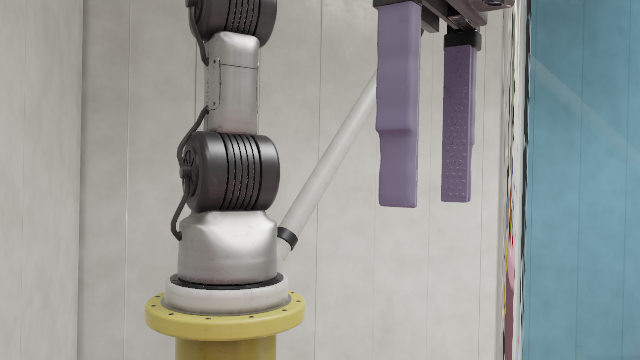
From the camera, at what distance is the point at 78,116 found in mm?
2258

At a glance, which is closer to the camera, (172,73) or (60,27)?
(60,27)

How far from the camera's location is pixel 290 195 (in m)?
2.506

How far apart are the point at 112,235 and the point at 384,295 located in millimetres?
1356

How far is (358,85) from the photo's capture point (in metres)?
2.573

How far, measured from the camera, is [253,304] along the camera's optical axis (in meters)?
0.515

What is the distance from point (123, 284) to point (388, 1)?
7.780ft

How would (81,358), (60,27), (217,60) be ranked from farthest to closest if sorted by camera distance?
(81,358) → (60,27) → (217,60)

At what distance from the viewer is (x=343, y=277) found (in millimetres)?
2567

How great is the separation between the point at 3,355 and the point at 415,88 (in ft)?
5.452

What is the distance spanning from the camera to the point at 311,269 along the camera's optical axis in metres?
2.532

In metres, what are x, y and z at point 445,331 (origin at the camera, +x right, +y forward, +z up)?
(0.662, 2.687, -0.799)

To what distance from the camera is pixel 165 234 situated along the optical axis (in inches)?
93.87

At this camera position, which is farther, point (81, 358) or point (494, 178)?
point (494, 178)

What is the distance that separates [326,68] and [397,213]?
0.820 metres

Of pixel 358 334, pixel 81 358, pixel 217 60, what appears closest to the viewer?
pixel 217 60

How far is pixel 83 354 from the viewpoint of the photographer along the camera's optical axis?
231.5cm

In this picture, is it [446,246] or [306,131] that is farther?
[446,246]

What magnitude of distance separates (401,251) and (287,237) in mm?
2018

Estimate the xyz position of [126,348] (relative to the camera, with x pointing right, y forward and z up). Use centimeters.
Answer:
(-89.4, 235.3, -77.9)

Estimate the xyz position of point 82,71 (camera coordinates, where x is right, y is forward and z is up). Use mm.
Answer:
(-1073, 2301, 490)

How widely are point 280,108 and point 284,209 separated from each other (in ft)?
1.625

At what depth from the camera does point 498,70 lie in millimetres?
2736
